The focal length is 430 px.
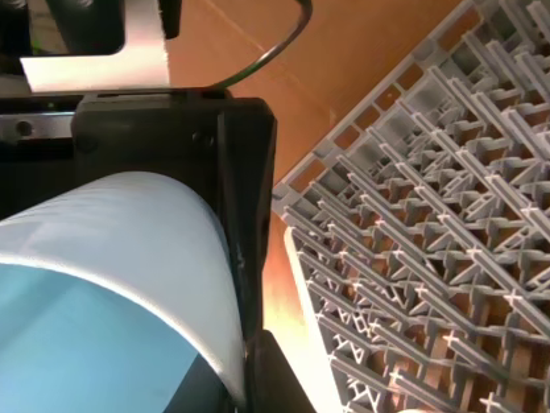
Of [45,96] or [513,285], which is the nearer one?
[45,96]

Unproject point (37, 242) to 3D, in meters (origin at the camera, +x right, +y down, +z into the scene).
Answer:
(-0.042, 0.006, 0.072)

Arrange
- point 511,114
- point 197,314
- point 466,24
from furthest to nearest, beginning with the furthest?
1. point 466,24
2. point 511,114
3. point 197,314

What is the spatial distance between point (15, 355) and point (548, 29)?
59.1cm

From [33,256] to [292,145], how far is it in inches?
32.92

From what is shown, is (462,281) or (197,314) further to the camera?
(462,281)

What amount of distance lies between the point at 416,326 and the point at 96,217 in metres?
0.44

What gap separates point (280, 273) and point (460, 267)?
12.26 inches

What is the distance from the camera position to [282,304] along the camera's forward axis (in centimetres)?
66.6

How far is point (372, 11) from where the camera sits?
2.505 feet

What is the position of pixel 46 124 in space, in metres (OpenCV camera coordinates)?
(-0.084, -0.030, 0.151)

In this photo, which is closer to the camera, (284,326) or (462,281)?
(462,281)

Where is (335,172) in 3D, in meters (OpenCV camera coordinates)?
(0.091, -0.053, 0.663)

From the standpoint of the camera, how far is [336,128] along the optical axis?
0.64 meters

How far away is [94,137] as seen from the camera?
0.477 ft

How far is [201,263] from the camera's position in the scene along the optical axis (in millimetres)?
94

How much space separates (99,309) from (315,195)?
0.56 meters

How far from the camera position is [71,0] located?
122mm

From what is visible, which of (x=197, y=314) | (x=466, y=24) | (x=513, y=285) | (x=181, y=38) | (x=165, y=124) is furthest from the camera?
(x=181, y=38)

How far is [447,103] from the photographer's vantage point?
0.60 m

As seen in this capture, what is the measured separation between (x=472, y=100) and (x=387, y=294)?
0.26 meters

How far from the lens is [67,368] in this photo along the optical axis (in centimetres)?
11.3

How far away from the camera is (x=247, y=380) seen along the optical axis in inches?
3.09
